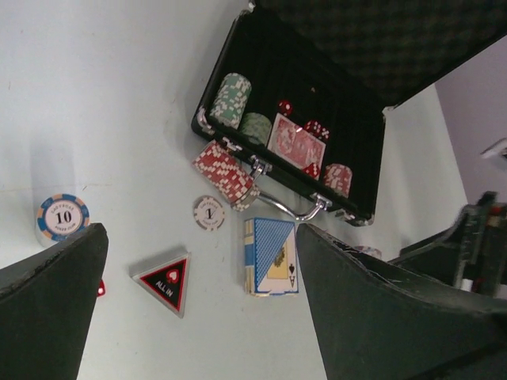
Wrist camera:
- What is the lateral distance, with direction, from the gripper tips to the red die near column 283, row 104? Measure in millimetres.
- 115 millimetres right
- Advance the TCP 200 millimetres along its approach direction: would it remain short of the red die near column 283, row 104? Answer yes or no.
- Yes
